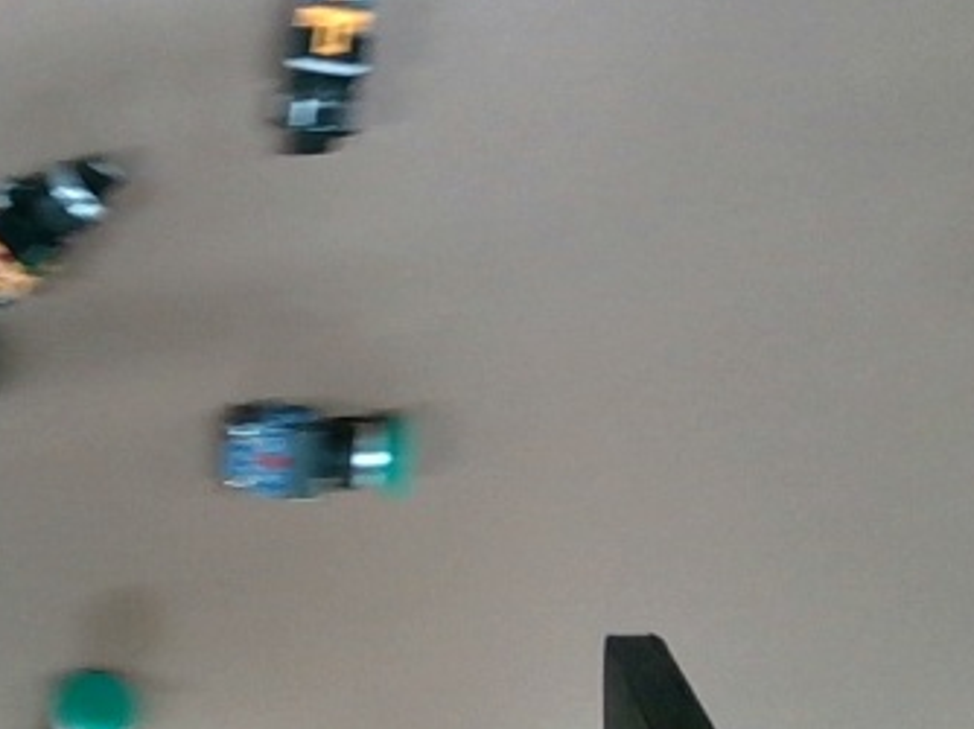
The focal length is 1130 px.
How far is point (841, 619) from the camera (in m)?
0.56
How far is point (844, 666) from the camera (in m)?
0.56
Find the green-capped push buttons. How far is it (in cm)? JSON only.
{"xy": [316, 456], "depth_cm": 49.1}
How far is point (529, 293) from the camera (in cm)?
49.9
